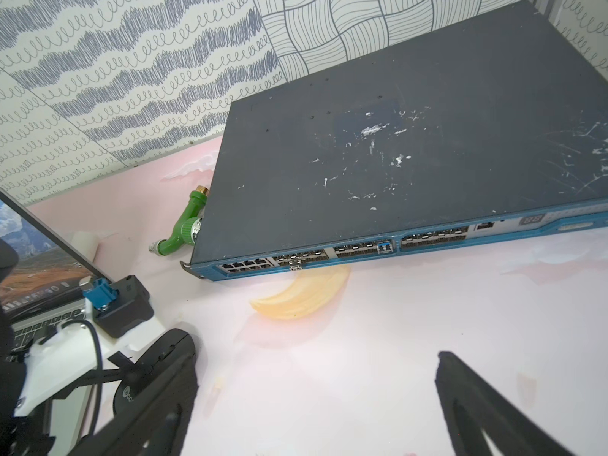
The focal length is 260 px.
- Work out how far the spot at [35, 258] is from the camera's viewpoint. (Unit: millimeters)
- Around 354 millimetres
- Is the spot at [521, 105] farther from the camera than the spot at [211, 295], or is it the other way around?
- The spot at [211, 295]
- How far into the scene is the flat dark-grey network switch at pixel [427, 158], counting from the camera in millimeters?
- Around 261 millimetres
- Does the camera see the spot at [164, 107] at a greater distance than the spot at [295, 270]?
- Yes
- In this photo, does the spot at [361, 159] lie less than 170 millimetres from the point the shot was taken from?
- No
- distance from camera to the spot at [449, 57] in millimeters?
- Around 317 millimetres
